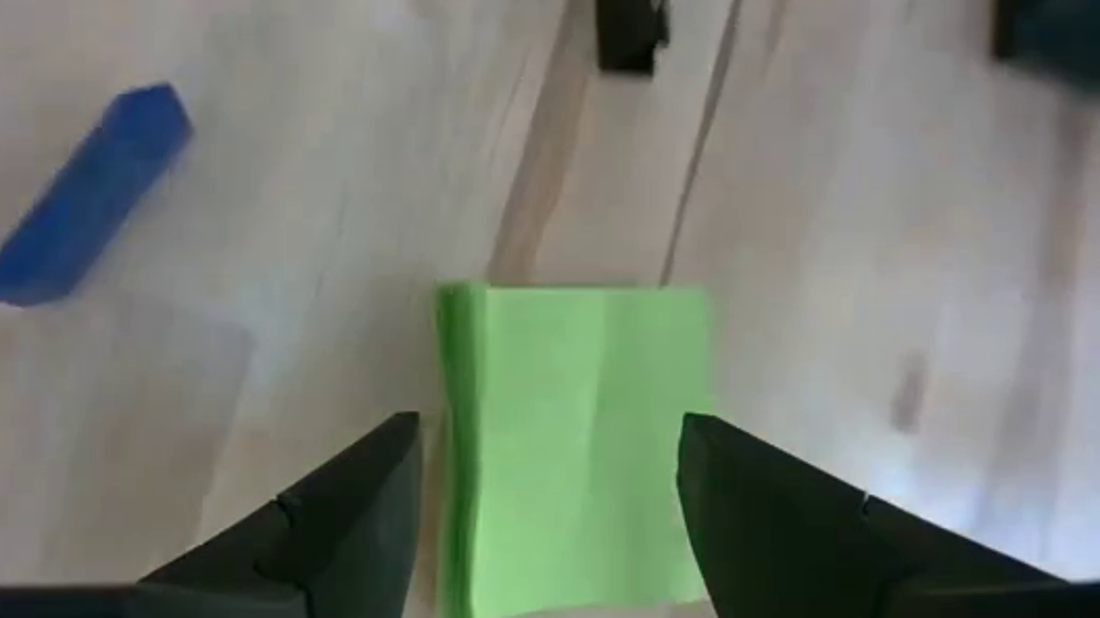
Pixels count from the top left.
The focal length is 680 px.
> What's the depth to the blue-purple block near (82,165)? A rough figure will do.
~12 centimetres
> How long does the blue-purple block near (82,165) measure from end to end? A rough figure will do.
~5 centimetres
